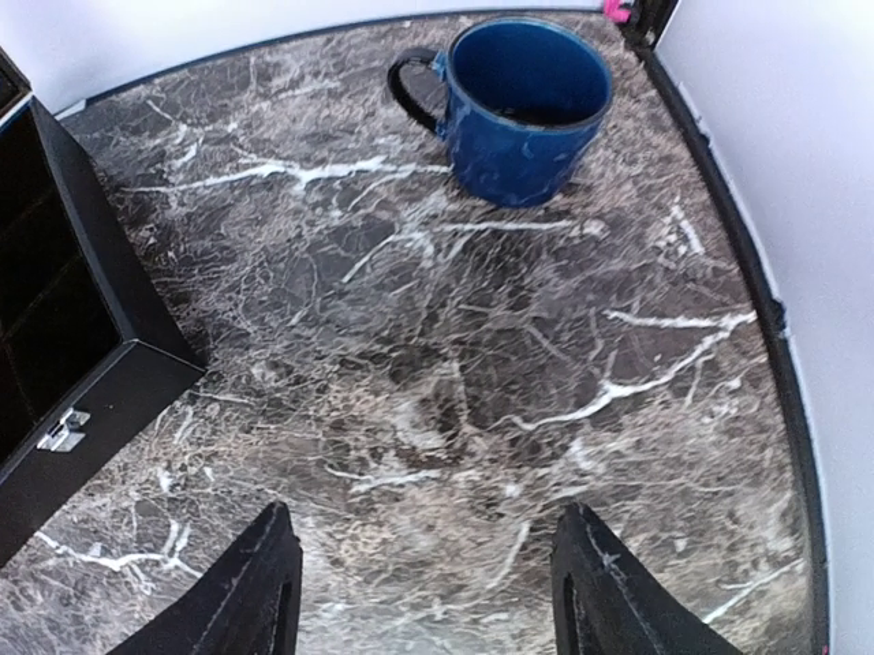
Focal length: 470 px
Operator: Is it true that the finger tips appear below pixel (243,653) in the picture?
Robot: no
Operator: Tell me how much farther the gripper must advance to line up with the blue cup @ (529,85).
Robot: 23.9cm
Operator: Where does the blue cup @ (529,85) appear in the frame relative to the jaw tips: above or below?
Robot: above
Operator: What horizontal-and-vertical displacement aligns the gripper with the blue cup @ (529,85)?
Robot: right: 6.4cm and up: 11.1cm
